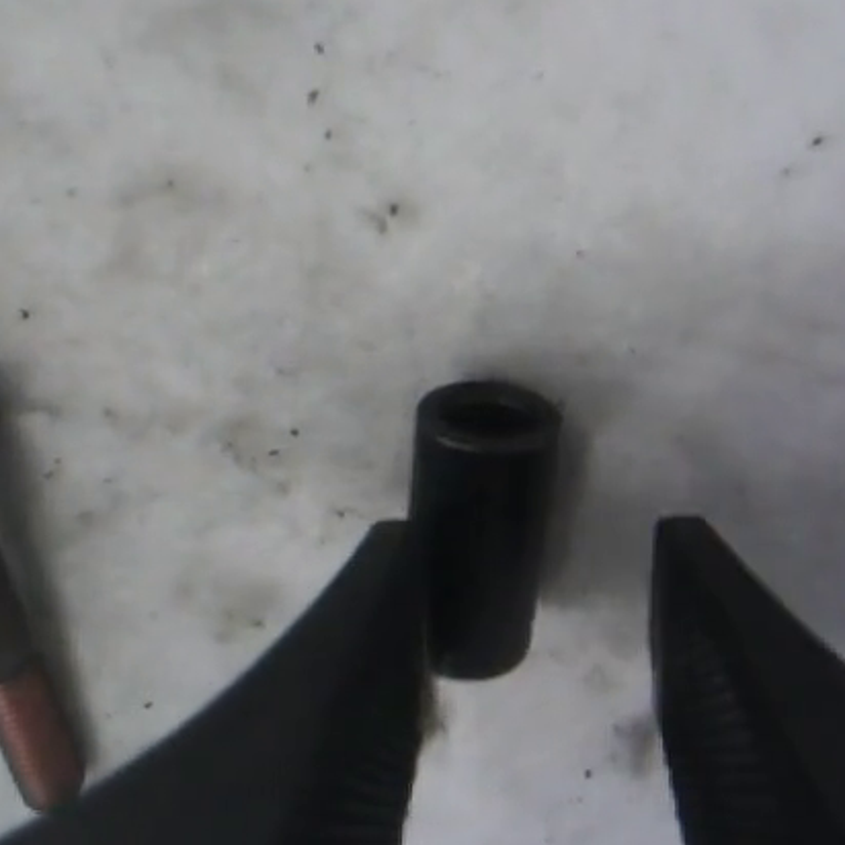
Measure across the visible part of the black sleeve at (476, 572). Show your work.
Real size ≈ 3.8 cm
Edges: (469, 680), (491, 380)
Apparent size = √((491 - 469)² + (680 - 380)²) = 301 px
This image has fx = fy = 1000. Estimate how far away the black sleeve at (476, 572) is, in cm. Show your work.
Depth = focal length × real size / apparent size = 1000 × 3.8 / 301 = 12.6 cm
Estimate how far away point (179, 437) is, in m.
0.140
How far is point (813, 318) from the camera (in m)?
0.118
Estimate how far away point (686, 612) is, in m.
0.099
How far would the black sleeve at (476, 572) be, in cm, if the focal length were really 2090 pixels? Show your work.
Depth = focal length × real size / apparent size = 2090 × 3.8 / 301 = 26.4 cm
